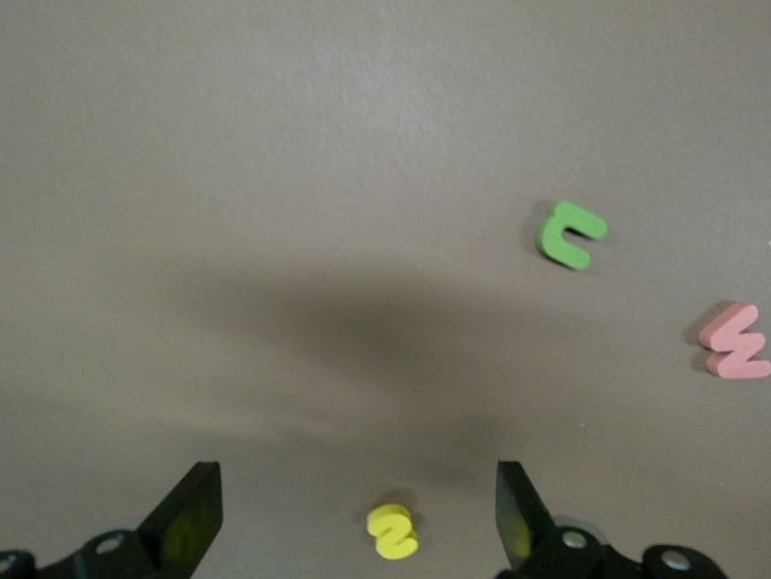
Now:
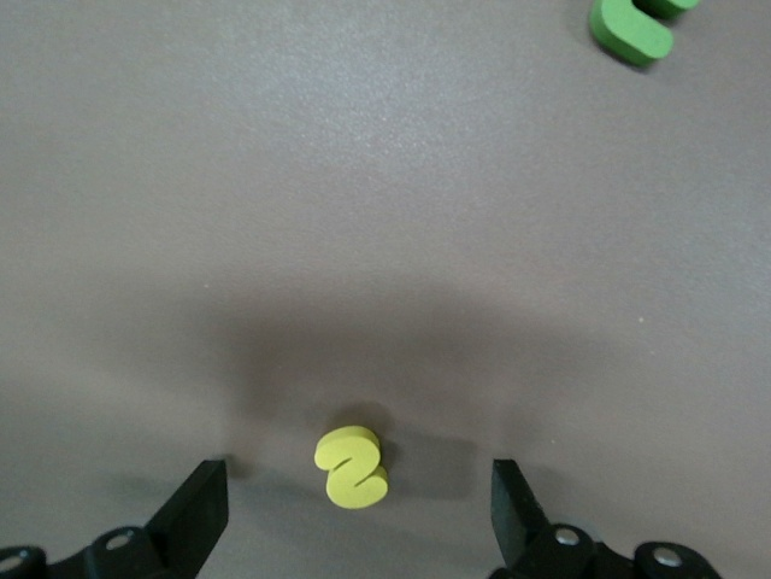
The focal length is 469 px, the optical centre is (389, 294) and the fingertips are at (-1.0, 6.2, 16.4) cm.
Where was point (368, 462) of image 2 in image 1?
[404, 529]
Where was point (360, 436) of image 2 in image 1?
[397, 512]
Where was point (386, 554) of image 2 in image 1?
out of view
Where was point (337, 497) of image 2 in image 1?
[385, 553]
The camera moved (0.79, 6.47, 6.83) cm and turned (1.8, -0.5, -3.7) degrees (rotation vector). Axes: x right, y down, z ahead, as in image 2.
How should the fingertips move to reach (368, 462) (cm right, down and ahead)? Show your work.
Match in image 1: (404, 529)
Lens distortion: small
Without the rotation = (404, 529) rotated by (-1.8, 0.5, 3.7) degrees = (392, 548)
Disparity in y = 548 − 462 = 86 px
Pixels from centre = 548 − 294 = 254 px
Depth = (focal length × move down − pixels from centre × move ahead) ÷ disparity = (469 × 6.47 − 254 × 6.83) ÷ 86 = (3034.43 − 1734.82) ÷ 86 = 1299.61 ÷ 86 = 15.1 cm
Right of the camera = (x − centre x) × depth ÷ focal length = (368 − 389) × 15.1 ÷ 469 = -0.7 cm
Down from the camera = (y − centre y) × depth ÷ focal length = (462 − 294) × 15.1 ÷ 469 = 5.4 cm
From the fingertips = (right, down, depth) − fingertips = (-0.7, 5.4, 15.1) − (-1.0, 6.2, 16.4) = (0.3, -0.8, -1.3) cm
If I closed now, would that point be between the fingertips? yes
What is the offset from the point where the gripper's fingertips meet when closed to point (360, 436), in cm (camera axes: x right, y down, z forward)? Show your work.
Match in image 1: (397, 512)
Lens distortion: small
Without the rotation = (397, 512) rotated by (-1.8, 0.5, 3.7) degrees = (386, 530)
Disparity in y = 530 − 436 = 94 px
Pixels from centre = 530 − 294 = 236 px
Depth = (focal length × move down − pixels from centre × move ahead) ÷ disparity = (469 × 6.47 − 236 × 6.83) ÷ 94 = (3034.43 − 1611.88) ÷ 94 = 1422.55 ÷ 94 = 15.1 cm
Right of the camera = (x − centre x) × depth ÷ focal length = (360 − 389) × 15.1 ÷ 469 = -0.9 cm
Down from the camera = (y − centre y) × depth ÷ focal length = (436 − 294) × 15.1 ÷ 469 = 4.6 cm
From the fingertips = (right, down, depth) − fingertips = (-0.9, 4.6, 15.1) − (-1.0, 6.2, 16.4) = (0.1, -1.6, -1.3) cm
If I closed now, would that point be between the fingertips? maybe
